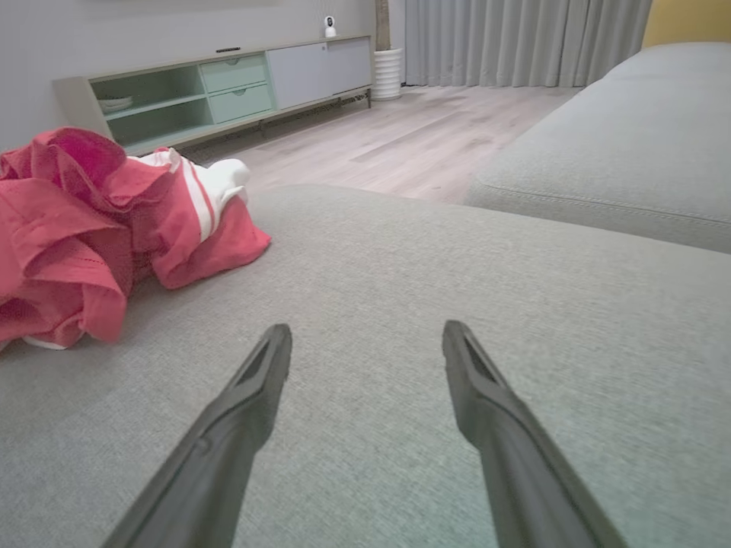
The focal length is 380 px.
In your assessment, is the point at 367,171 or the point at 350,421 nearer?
the point at 350,421

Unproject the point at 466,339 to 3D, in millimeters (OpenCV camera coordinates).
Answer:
(26, 17, 96)

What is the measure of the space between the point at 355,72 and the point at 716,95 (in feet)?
8.447

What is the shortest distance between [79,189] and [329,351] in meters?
0.188

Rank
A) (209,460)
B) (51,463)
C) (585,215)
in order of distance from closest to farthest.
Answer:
(209,460) → (51,463) → (585,215)

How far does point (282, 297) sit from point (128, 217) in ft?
0.410

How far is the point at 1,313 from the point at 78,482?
5.63 inches

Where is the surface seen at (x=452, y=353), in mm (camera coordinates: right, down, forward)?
(22, 20, 95)

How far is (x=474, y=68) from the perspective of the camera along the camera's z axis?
3532 millimetres

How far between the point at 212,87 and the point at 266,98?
1.218 feet

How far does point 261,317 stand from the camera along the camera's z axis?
0.246 m

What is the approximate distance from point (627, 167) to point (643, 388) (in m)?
0.423

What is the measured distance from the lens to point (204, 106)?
2.052 meters

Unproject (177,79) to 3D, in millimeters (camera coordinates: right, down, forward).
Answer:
(-976, -1006, 1990)

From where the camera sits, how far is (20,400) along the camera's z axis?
0.719ft

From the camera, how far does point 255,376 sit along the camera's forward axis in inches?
3.37

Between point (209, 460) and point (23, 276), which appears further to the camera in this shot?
point (23, 276)

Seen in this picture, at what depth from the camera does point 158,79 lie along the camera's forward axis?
1925 mm

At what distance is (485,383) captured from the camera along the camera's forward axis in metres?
0.081

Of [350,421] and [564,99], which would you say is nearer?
[350,421]

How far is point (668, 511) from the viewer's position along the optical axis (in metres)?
0.121

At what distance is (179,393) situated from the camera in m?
0.200

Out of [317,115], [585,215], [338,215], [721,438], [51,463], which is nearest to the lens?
[721,438]
